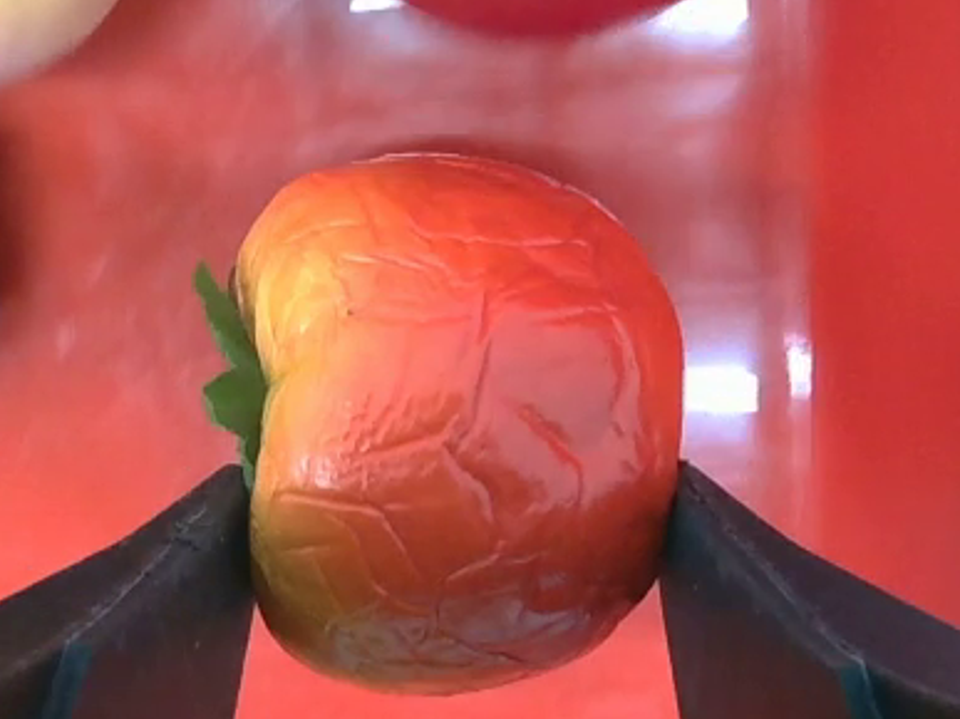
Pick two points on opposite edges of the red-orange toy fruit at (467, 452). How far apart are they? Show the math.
Real size ~ 7.2 cm
Endpoints: (447, 156), (483, 687)
Size in pixels = sqrt((483 - 447)**2 + (687 - 156)**2) = 532 px
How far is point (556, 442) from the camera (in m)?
0.119
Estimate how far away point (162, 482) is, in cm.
20.1
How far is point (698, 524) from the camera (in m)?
0.122
